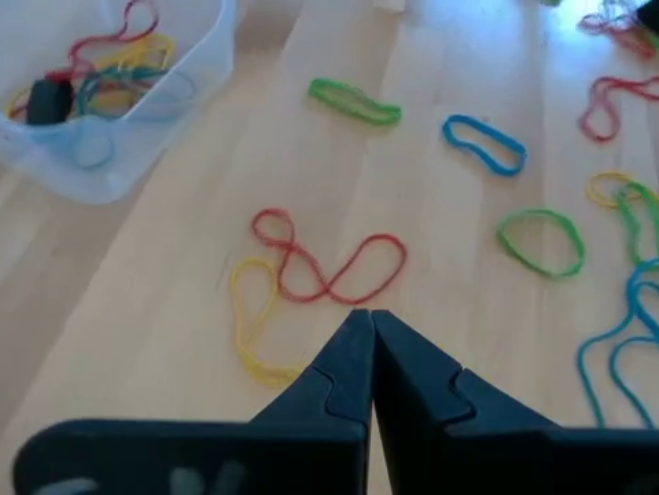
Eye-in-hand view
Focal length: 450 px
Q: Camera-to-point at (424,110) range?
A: About 0.372 m.
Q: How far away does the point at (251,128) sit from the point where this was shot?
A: About 0.341 m.
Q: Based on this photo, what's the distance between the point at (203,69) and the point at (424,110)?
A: About 0.186 m.
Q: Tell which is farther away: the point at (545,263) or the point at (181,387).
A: The point at (545,263).
